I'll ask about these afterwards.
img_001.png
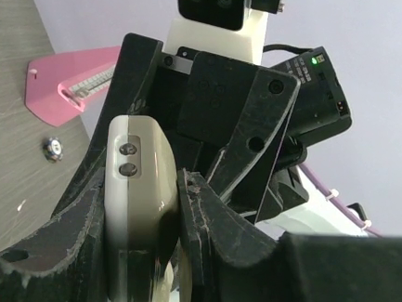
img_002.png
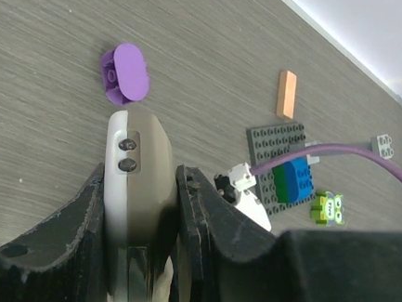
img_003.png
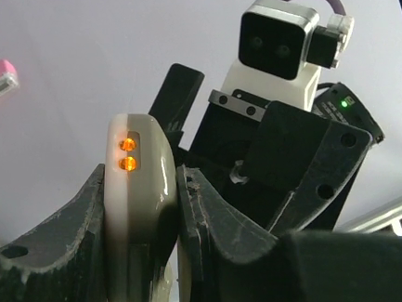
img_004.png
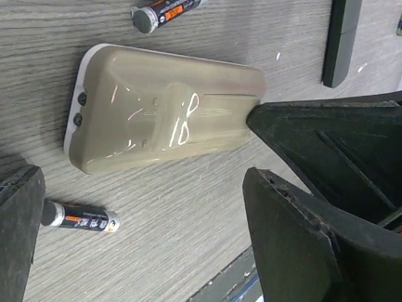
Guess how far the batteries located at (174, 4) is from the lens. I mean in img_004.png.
0.158 m

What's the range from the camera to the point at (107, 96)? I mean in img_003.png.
0.753 m

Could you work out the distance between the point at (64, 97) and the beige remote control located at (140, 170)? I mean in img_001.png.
0.610 m

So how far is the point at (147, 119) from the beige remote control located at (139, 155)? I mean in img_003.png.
0.016 m

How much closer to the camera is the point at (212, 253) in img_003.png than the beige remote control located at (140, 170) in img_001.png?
0.040 m

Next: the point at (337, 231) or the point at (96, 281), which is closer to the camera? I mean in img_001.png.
the point at (96, 281)

